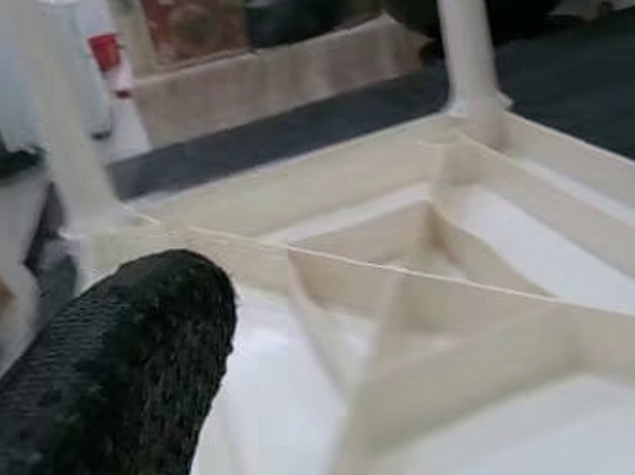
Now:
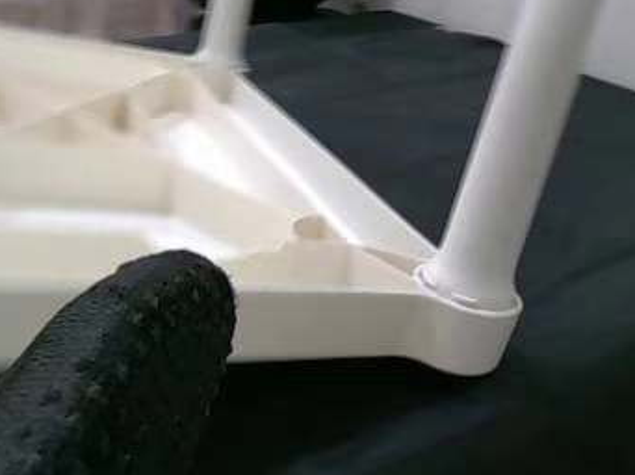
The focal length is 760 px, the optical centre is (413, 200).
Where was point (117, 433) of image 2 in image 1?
on the gripper
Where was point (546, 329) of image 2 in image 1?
out of view
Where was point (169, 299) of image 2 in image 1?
on the gripper
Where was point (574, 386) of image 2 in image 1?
out of view
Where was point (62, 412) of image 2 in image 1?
on the gripper
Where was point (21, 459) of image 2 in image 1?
on the gripper
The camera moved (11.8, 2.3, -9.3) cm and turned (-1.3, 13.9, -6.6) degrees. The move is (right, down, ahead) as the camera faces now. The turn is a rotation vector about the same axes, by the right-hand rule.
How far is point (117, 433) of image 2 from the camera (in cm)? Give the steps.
Same point in image 1: it moves with the camera, so can't triangulate
Depth by eye: about 6.8 cm
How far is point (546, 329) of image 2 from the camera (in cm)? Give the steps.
Same point in image 1: out of view, so can't triangulate
Depth by eye: about 41.3 cm
